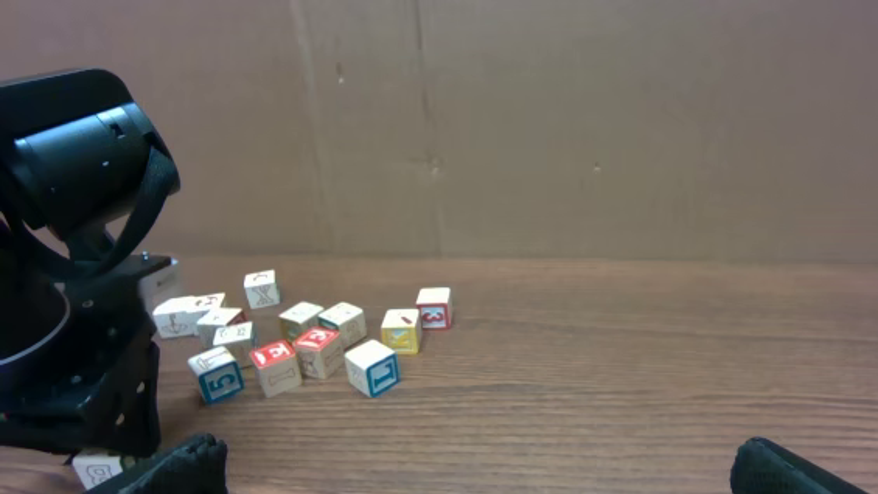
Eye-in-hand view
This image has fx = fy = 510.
Exercise: find the lateral displacement from the fingertips to the animal cube seen at (370, 359). Tell me briefly. 3.9 inches to the left, roughly.
Exercise: find the lateral displacement from the fingertips to the A-lettered cube seen at (274, 358). Tell me briefly. 7.0 inches to the left, roughly.
Exercise: find the lateral displacement from the fingertips to the lettered cube seen at (401, 320). Tell me briefly. 3.3 inches to the left, roughly.
find the forward offset of the animal cube seen at (370, 359) from the fingertips along the gripper's pointing direction
Tell me briefly. 10.3 inches.
how far in front of the tool tip is the lettered cube seen at (401, 320), along the approach
Tell me briefly. Estimated 12.6 inches.
